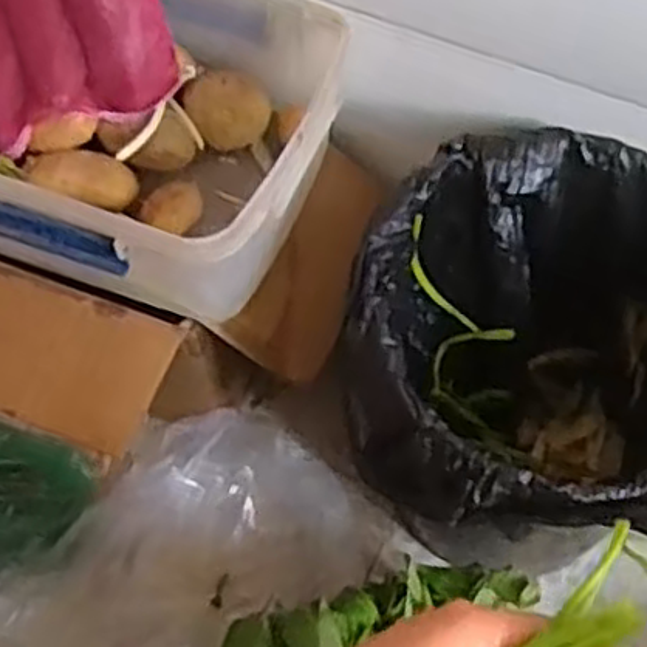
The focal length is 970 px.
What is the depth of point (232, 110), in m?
0.647
